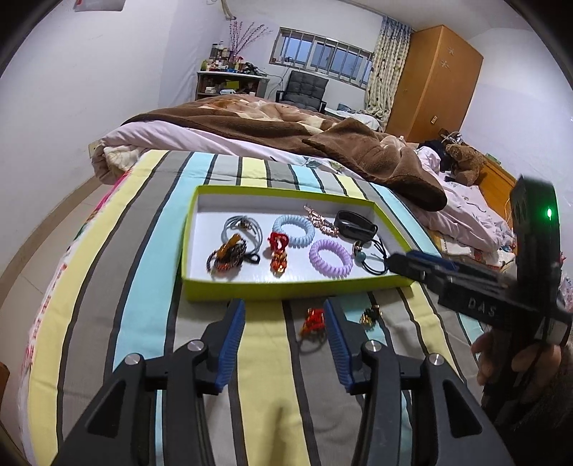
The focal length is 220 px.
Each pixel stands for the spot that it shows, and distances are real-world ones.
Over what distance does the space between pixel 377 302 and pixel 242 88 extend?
2632mm

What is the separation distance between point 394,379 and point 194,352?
0.233ft

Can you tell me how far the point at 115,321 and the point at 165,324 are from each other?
1.92 inches

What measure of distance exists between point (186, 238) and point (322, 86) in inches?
101.52

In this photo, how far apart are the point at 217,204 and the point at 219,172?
0.105m

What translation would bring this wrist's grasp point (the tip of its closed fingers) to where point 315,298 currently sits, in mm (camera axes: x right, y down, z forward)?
(33, 17, 85)

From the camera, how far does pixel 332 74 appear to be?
2.005m

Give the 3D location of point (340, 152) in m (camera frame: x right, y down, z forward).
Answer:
(0.186, -0.309, 0.656)

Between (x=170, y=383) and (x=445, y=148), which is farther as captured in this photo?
(x=445, y=148)

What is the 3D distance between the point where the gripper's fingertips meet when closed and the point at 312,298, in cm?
9.1

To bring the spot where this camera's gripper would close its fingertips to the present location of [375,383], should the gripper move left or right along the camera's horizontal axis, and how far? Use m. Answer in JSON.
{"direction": "right", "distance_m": 0.030}

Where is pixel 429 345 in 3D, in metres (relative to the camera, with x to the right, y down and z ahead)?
(0.170, 0.114, 0.196)

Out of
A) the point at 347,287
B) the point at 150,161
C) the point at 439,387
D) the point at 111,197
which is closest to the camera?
the point at 439,387

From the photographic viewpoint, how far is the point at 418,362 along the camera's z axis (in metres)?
0.068

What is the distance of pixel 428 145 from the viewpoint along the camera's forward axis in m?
1.334

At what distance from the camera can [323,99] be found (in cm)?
215.9

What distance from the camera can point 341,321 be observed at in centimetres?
9.5

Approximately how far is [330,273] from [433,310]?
16.2 cm

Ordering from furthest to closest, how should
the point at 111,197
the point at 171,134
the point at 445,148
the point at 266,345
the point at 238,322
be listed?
1. the point at 445,148
2. the point at 171,134
3. the point at 111,197
4. the point at 266,345
5. the point at 238,322

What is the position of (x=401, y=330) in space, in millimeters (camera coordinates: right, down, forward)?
(131, 92, 206)

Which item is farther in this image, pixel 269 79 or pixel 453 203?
pixel 269 79

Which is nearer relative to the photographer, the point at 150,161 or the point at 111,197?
the point at 111,197

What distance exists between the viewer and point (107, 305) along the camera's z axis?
0.146m

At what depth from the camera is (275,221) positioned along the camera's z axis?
27.4 centimetres

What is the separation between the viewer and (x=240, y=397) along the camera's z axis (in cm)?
13.2

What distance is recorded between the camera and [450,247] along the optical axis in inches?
25.78

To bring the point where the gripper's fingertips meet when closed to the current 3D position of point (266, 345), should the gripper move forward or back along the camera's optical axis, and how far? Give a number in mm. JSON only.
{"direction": "forward", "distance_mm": 38}
